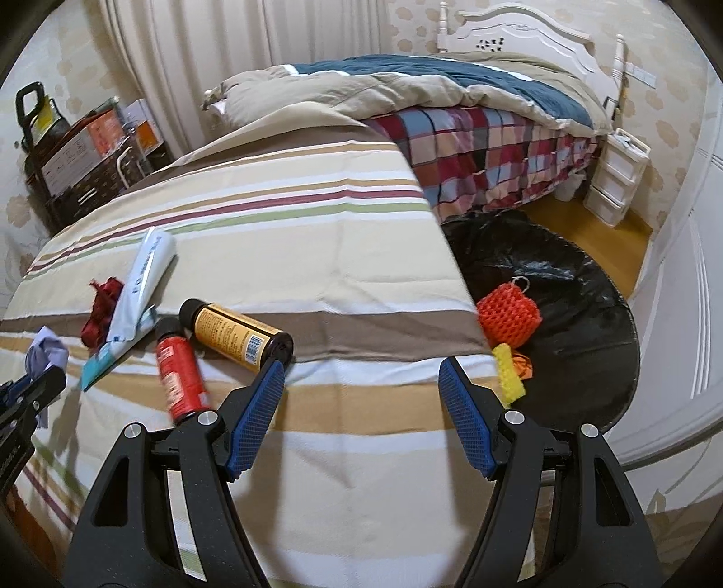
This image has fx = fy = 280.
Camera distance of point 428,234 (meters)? Around 0.185 m.
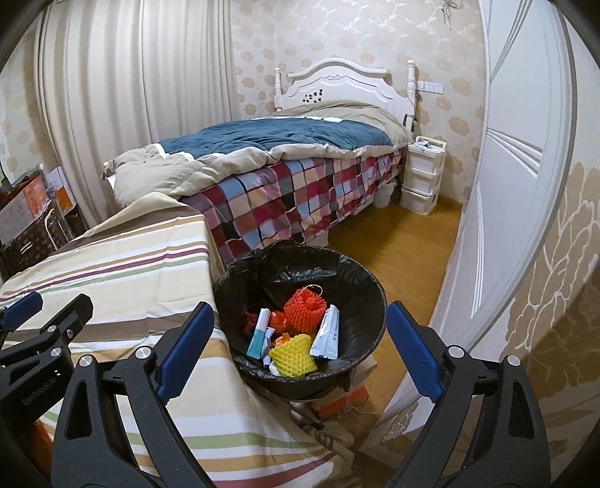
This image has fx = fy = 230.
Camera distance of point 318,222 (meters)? Around 0.978 m.
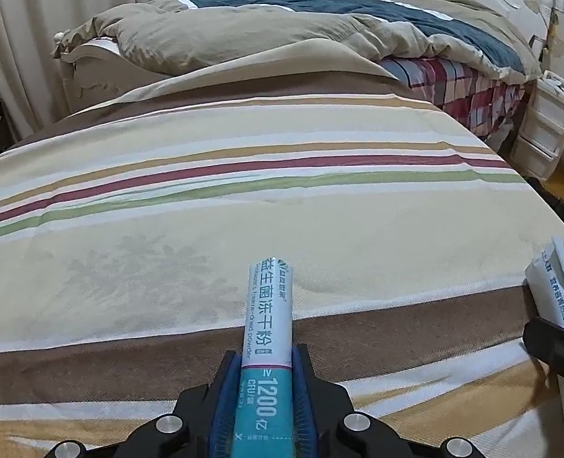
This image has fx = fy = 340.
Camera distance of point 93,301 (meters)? Around 0.139 m.
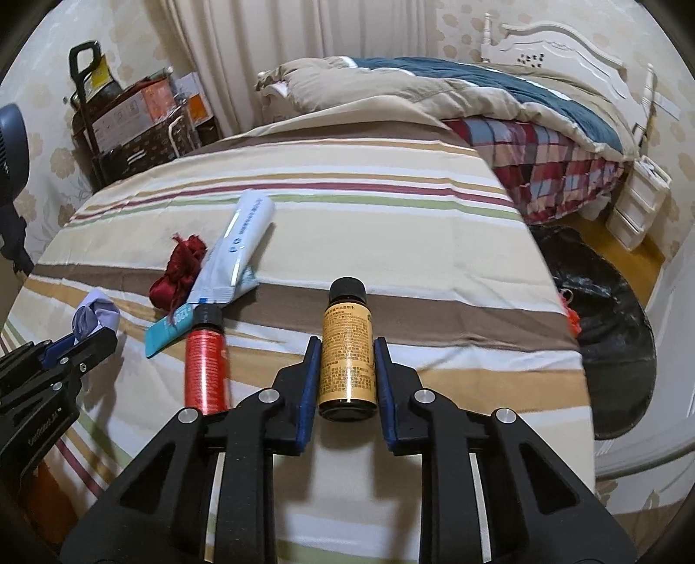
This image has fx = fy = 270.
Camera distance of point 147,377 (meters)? Around 0.124 m.
